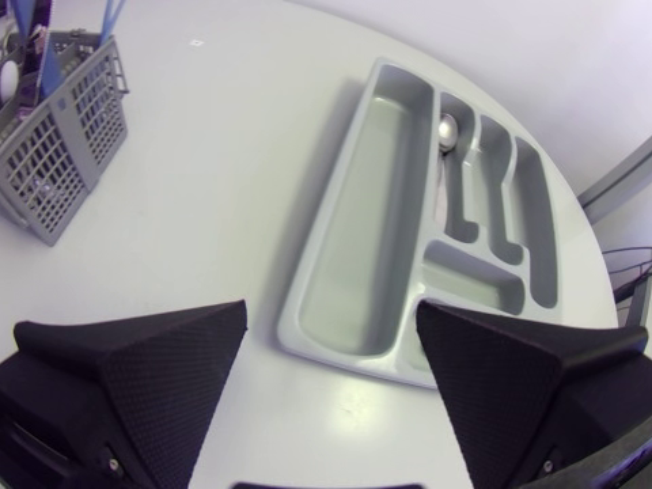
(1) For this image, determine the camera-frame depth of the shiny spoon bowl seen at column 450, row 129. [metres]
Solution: 0.367 m
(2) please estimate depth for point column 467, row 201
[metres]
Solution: 0.314 m
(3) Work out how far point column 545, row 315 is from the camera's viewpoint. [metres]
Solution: 0.255 m
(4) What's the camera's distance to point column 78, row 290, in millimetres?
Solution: 191 mm
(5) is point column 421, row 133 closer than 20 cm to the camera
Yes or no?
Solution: no
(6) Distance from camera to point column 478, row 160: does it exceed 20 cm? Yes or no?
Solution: yes
